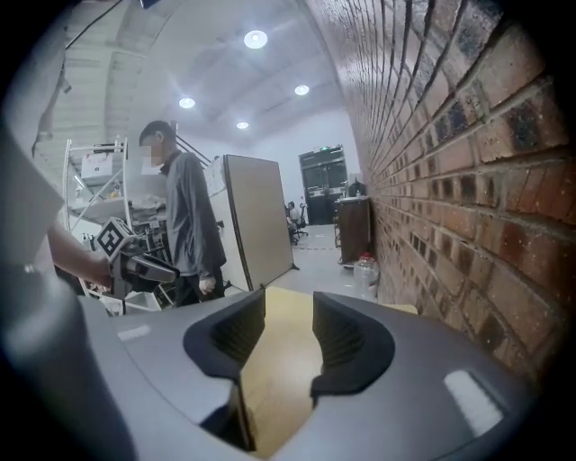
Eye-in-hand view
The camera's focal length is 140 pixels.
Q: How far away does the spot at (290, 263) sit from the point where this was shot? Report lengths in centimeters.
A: 227.3 centimeters or so.
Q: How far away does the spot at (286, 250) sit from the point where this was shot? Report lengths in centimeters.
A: 221.4 centimeters or so.
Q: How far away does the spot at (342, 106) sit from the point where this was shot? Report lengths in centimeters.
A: 408.4 centimeters or so.
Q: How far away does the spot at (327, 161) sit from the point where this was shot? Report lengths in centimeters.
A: 503.6 centimeters or so.
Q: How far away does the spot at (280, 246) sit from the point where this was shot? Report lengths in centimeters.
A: 210.6 centimeters or so.
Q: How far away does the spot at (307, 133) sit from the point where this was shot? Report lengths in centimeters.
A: 490.8 centimeters or so.
